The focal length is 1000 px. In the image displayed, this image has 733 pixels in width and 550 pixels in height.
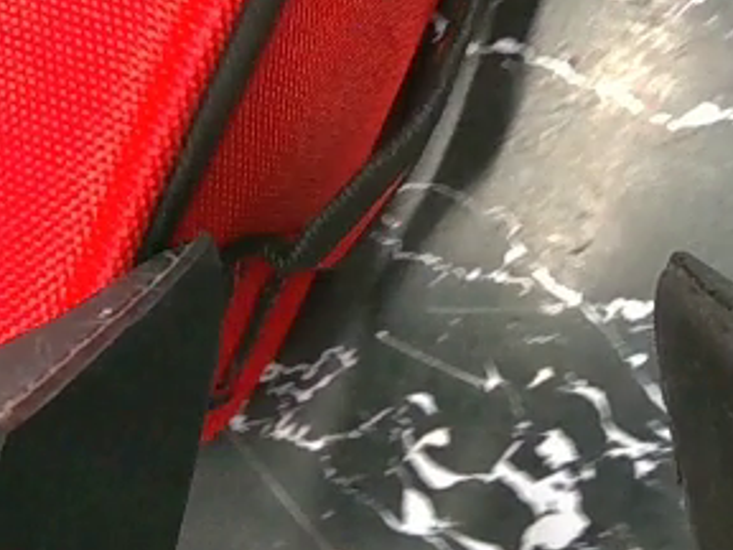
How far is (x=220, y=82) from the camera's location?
13.6cm

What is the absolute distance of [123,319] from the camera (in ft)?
0.38

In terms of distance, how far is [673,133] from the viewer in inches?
8.20

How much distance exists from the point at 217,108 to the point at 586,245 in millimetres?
104

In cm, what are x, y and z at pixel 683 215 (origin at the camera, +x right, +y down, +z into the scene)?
(6.7, -1.3, 20.8)

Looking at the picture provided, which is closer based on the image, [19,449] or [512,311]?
[19,449]

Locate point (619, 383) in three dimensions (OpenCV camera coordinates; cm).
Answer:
(5.4, 2.3, 21.3)

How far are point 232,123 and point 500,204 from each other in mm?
90

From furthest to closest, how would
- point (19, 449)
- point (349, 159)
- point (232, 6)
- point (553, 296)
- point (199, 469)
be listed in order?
point (199, 469), point (553, 296), point (349, 159), point (232, 6), point (19, 449)

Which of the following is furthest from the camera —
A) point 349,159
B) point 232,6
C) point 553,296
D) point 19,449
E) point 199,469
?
point 199,469

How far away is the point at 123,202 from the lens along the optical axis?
0.14 meters

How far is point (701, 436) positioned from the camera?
122 millimetres

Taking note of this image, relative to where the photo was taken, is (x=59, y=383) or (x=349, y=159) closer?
(x=59, y=383)

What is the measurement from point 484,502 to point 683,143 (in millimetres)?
88

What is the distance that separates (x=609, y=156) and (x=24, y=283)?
0.12 metres

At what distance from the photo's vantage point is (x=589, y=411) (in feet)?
0.70

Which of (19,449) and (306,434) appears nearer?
(19,449)

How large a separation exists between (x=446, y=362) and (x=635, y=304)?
0.141 ft

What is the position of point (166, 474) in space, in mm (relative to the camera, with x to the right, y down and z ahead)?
(-25, 25, 131)

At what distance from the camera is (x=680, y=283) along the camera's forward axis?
0.13 metres

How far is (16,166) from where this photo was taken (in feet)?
0.46

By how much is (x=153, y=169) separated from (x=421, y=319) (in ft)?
0.33

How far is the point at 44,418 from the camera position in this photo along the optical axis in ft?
0.30
